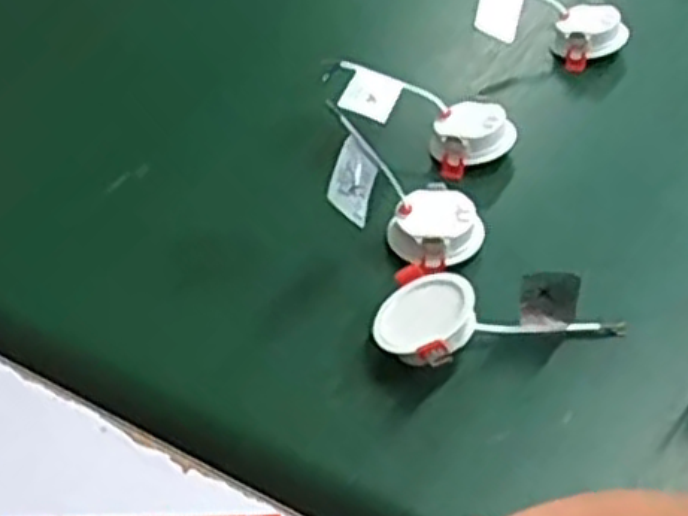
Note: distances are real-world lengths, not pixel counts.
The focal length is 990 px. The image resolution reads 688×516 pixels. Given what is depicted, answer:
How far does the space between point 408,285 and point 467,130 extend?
0.635ft

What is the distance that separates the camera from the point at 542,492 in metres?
0.593

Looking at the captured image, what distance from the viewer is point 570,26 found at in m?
0.958

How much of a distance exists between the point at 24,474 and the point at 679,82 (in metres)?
0.683

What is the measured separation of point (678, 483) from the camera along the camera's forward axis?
59.8 cm

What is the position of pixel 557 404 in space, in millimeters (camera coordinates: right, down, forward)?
(140, 96, 633)

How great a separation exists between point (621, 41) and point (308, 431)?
1.743 ft

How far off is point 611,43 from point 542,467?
0.502 meters

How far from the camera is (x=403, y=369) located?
661 millimetres

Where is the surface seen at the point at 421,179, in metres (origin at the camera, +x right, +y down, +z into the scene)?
(0.066, -0.064, 0.826)

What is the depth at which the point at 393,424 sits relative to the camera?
638 mm

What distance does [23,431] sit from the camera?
2.134ft

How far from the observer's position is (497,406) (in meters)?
0.637

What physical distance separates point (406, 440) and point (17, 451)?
0.248m

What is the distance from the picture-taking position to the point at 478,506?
59.5 cm

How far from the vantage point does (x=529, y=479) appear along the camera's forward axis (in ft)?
1.960

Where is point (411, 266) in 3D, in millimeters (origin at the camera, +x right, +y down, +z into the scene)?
(49, 7, 703)
